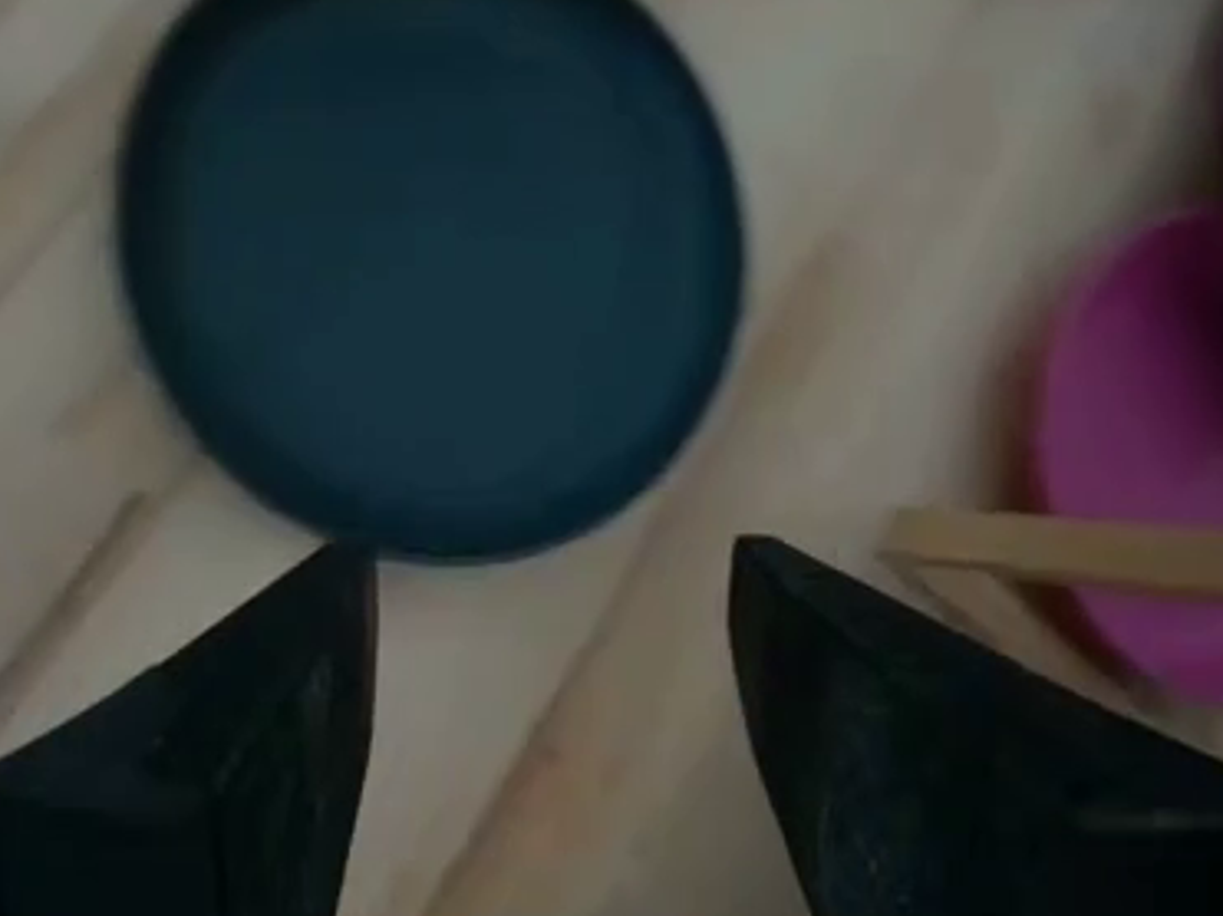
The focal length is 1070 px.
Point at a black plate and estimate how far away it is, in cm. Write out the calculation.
Pixel: (426, 196)
Opposite edges: (120, 232), (740, 232)
Size in pixels = 740 - 120 = 620 px
Real size ≈ 19.7 cm
Depth = focal length × real size / size in pixels = 1070 × 19.7 / 620 = 34.0 cm
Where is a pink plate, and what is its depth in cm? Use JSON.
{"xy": [1188, 443], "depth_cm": 44.5}
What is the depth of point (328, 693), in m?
0.080
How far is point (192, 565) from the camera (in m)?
0.310
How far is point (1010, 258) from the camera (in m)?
0.423
